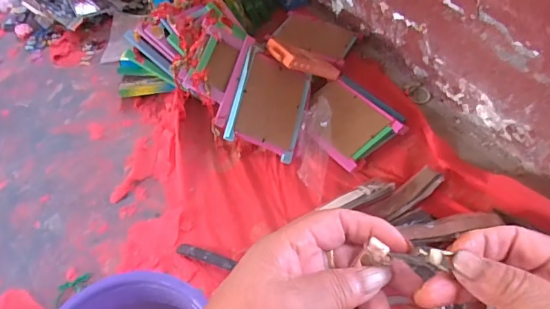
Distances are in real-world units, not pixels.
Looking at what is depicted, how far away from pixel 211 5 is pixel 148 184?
46.2cm

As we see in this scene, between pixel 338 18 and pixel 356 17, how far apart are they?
0.288 ft

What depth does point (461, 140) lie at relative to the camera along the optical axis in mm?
1032

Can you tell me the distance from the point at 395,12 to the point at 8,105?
3.231 feet

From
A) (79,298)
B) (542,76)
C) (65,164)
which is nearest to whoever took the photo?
(79,298)

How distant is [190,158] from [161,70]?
9.92 inches

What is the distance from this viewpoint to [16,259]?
2.919 feet

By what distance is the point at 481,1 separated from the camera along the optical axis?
2.800 ft

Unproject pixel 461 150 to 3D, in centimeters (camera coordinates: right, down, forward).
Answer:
(42.0, -0.9, 103.3)

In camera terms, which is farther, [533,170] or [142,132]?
[142,132]

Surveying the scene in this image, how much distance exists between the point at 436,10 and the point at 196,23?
53.3 centimetres

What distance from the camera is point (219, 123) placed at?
3.143ft

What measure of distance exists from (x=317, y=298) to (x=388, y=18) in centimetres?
100.5

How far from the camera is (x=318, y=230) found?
249 mm

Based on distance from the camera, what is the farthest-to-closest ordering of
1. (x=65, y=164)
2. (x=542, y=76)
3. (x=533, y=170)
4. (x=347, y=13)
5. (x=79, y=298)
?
(x=347, y=13)
(x=65, y=164)
(x=533, y=170)
(x=542, y=76)
(x=79, y=298)

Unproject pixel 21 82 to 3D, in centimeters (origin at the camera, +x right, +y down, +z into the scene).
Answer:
(-67.4, -19.2, 122.3)

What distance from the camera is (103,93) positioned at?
3.878 ft

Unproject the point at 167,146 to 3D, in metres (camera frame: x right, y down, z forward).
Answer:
(-0.243, -0.018, 1.039)

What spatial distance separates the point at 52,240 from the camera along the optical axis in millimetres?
915

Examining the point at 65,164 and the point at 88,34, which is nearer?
the point at 65,164

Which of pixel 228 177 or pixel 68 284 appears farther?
pixel 228 177

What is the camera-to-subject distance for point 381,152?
39.52 inches

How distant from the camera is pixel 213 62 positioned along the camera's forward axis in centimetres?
97.1
